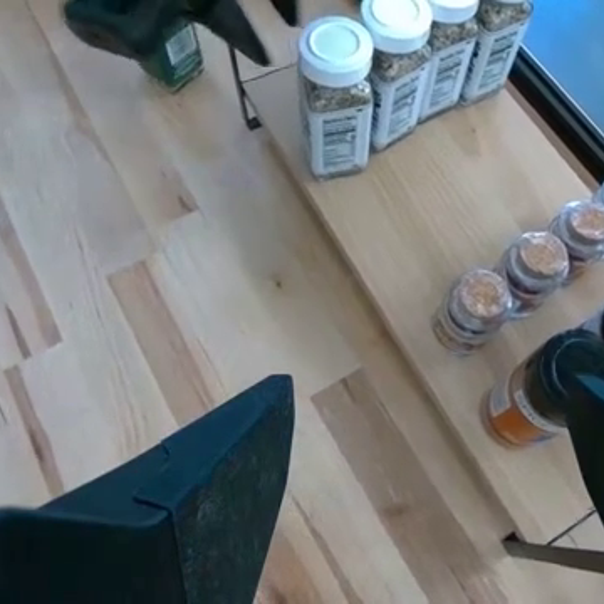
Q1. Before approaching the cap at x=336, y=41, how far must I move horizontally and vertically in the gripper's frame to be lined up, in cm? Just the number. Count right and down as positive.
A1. (-4, -9)

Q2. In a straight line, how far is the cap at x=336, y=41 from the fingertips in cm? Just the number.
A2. 28

